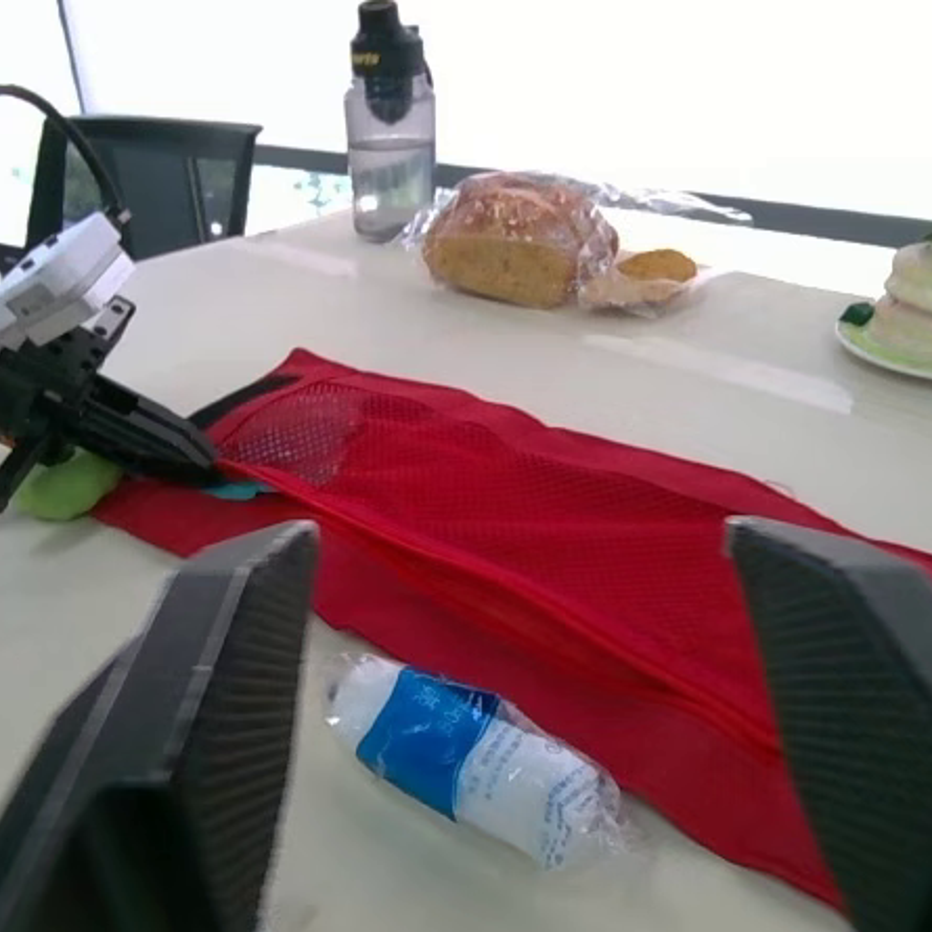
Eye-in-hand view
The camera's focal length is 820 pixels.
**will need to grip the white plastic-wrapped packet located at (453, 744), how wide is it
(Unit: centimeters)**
3.7cm

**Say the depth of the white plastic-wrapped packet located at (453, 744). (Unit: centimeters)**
23.6cm

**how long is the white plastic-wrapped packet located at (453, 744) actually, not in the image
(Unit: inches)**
3.9in

